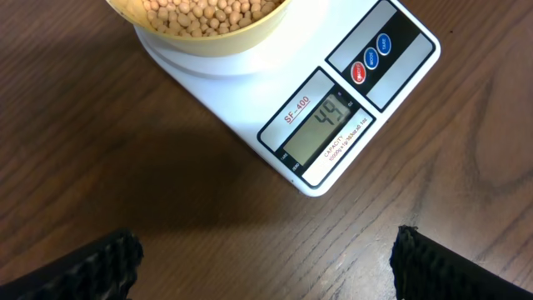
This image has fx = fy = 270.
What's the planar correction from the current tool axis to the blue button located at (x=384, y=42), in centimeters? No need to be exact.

The gripper should go 8 centimeters to the right and 6 centimeters up.

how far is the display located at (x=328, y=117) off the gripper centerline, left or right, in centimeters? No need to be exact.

It's 4 centimeters to the right.

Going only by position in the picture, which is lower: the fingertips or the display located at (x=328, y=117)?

The fingertips are lower in the picture.

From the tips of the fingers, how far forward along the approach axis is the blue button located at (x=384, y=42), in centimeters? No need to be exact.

Approx. 14 centimeters.

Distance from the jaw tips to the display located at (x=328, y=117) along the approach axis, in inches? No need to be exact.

4 inches more.

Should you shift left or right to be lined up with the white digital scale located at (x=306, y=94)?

Confirmed: right.

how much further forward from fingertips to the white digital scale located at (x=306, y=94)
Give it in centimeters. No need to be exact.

Around 11 centimeters forward.

